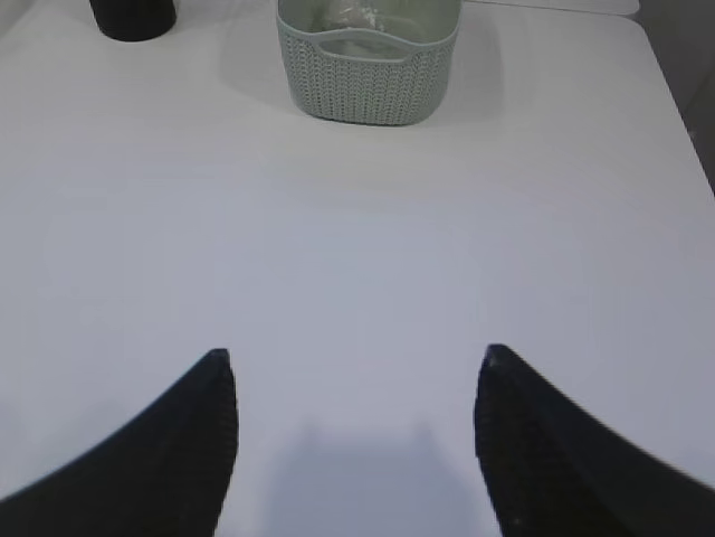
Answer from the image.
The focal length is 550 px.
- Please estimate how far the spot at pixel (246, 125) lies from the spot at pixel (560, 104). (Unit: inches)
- About 11.7 in.
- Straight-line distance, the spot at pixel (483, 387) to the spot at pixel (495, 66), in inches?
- About 20.1 in.
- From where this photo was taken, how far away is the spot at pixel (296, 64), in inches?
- About 17.8 in.
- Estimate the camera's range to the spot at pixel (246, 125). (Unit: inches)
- About 19.2 in.
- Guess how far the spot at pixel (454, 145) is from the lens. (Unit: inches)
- About 19.2 in.
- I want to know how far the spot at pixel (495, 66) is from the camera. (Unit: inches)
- About 22.1 in.
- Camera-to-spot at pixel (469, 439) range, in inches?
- About 13.1 in.
